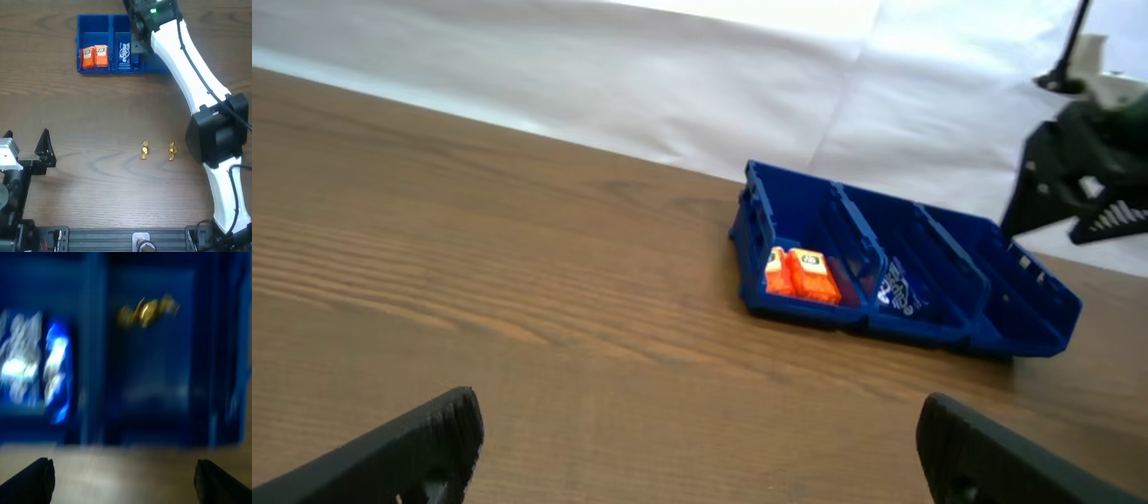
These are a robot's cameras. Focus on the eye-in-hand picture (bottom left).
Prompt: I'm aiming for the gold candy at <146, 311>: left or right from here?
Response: Right

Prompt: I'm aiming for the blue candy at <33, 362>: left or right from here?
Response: Left

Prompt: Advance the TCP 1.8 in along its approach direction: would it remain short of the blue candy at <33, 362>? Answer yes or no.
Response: Yes

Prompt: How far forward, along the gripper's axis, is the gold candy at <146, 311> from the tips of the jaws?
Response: 5.9 in

